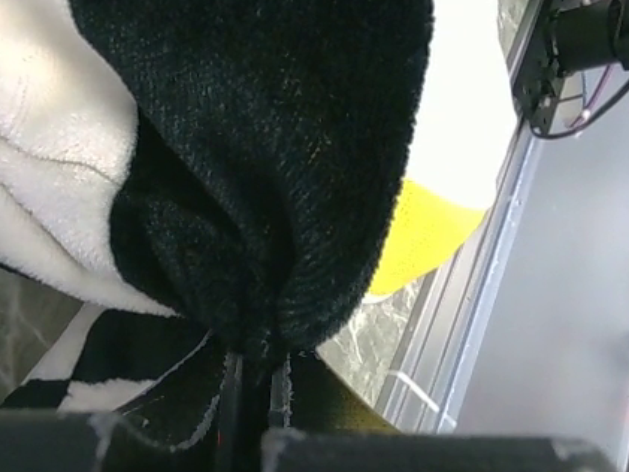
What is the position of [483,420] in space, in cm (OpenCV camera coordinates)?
(14.7, 16.1, 51.1)

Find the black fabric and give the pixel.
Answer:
[251, 154]

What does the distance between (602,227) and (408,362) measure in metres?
0.43

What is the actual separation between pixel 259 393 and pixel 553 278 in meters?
0.60

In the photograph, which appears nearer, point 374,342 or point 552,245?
point 374,342

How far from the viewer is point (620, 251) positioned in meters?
0.79

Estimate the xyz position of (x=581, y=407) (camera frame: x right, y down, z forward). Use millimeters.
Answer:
(310, 198, 680)

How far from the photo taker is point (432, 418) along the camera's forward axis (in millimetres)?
454

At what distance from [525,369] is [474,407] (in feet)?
0.33

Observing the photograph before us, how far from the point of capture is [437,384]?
0.46 metres

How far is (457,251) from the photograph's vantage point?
0.48 meters

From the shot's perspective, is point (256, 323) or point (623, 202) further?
point (623, 202)

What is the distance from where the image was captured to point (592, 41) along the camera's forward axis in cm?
57.1

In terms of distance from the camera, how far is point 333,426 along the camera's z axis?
75mm

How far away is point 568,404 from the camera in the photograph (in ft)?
2.14

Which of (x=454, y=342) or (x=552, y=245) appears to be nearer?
(x=454, y=342)

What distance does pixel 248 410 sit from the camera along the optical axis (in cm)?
8.7

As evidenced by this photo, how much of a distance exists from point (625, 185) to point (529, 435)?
876 millimetres
